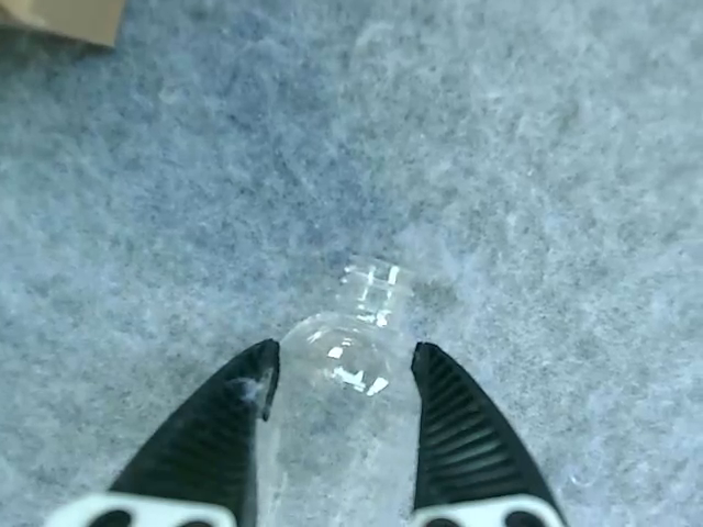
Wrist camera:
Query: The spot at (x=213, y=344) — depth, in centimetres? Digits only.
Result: 13.8
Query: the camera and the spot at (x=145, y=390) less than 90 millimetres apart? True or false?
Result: False.
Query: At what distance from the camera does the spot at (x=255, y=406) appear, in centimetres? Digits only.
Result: 10.0
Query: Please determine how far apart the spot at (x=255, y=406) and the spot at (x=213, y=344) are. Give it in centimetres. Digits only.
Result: 4.3
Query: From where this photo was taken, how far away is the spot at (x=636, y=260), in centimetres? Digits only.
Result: 14.1
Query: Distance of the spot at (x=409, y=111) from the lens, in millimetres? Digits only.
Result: 123
